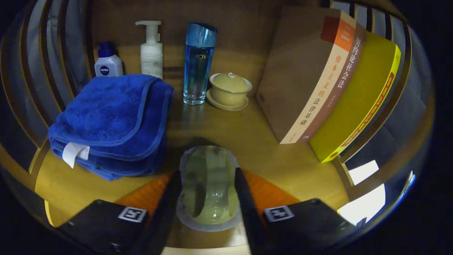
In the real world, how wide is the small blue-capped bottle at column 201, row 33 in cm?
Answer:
4.8
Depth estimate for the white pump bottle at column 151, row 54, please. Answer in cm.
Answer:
27.2
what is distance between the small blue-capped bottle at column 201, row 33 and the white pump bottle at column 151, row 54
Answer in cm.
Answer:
11.2
